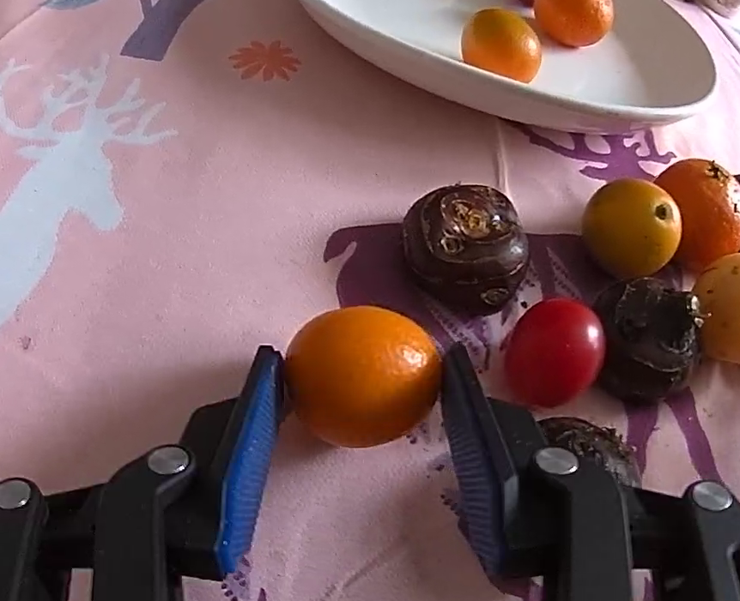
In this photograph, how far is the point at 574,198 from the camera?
0.661 feet

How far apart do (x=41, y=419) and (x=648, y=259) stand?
19.5 centimetres

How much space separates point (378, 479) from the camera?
5.27 inches

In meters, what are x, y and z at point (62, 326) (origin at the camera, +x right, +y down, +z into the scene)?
(-0.093, 0.010, 0.141)

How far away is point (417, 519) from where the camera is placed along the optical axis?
0.425 feet

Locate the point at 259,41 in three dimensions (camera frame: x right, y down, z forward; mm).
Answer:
(-54, -124, 229)

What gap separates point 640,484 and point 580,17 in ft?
0.753

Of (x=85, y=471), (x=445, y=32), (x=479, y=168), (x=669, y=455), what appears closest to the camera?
(x=85, y=471)

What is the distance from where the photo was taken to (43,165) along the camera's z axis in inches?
6.67

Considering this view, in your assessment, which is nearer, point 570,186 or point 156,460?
point 156,460

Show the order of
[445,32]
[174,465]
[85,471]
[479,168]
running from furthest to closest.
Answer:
1. [445,32]
2. [479,168]
3. [85,471]
4. [174,465]

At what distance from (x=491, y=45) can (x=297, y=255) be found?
0.121 metres

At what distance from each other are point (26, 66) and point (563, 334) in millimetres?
257

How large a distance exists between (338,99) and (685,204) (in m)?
0.148

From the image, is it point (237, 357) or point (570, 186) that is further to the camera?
point (570, 186)

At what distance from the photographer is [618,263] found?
6.61 inches

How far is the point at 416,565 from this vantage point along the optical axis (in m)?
0.123

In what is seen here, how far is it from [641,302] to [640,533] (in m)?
0.096

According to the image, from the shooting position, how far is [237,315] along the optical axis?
15.4 cm

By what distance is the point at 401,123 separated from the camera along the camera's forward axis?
0.210 m

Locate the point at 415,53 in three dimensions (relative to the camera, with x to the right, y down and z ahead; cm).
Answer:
(1.7, -9.0, 17.7)

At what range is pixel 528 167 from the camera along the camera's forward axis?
20.6 cm

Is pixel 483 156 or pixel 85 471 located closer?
pixel 85 471
